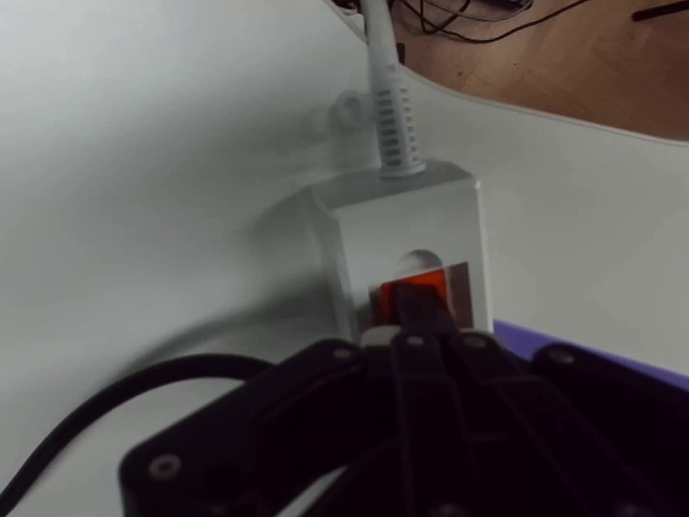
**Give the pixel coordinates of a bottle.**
I don't see the bottle anywhere in the frame.

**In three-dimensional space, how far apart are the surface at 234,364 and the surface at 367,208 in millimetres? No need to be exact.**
Roughly 82 mm.

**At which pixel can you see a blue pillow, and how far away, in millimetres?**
I can't see the blue pillow here.

